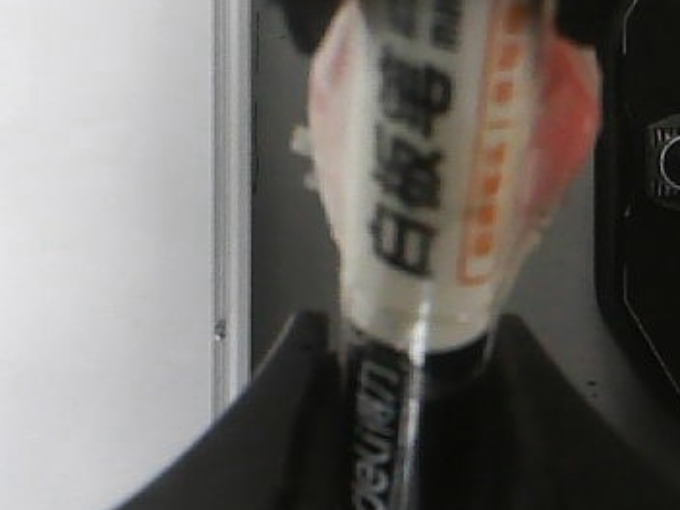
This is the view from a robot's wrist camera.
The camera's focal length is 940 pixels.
(1) How distant is point (340, 468) from point (24, 387)? In m, please. A rough figure will do.
Solution: 0.24m
(2) Tell me how far it is between point (677, 8) and point (424, 402). In m, please. A rough figure will do.
Solution: 0.84m
(3) Which is more close to camera, point (24, 387) or point (534, 259)?
Solution: point (24, 387)
(4) If I drew a straight line from point (534, 259) to point (371, 180), how long would it be? In m, please. A rough figure will do.
Solution: 0.96m
(5) Which is closer to where the photo was taken from, point (371, 180) or point (340, 468)?
Solution: point (371, 180)
(6) which is deeper point (424, 402) or point (677, 8)
Solution: point (677, 8)
